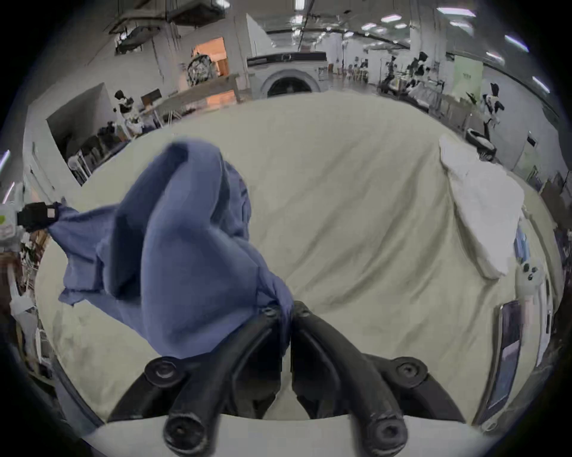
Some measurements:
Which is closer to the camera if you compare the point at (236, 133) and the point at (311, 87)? point at (236, 133)
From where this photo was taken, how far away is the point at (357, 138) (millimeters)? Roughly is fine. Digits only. 275
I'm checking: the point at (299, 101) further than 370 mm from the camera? yes
